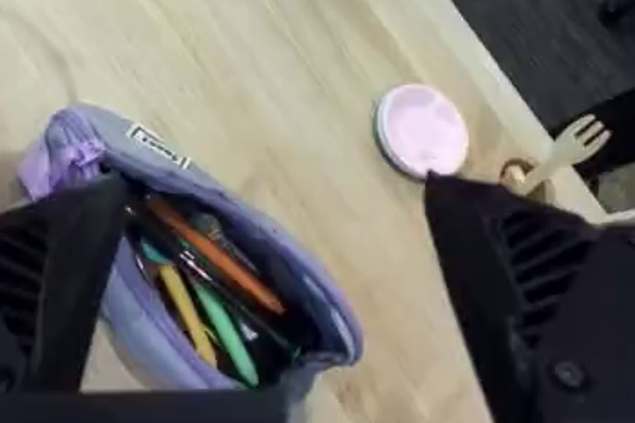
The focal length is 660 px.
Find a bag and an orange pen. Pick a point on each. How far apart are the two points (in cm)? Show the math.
Bag: pixel (91, 143), depth ≈ 33.4 cm
Orange pen: pixel (219, 259), depth ≈ 39.7 cm
Gap across the image ≈ 9.2 cm
Depth gap = 39.7 − 33.4 = 6.3 cm
Straight-line distance = √(gap across the image² + depth gap²) = √(9.2² + 6.3²) = 11.2 cm
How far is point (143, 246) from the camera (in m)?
0.38
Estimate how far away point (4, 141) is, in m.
0.41
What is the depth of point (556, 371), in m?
0.11
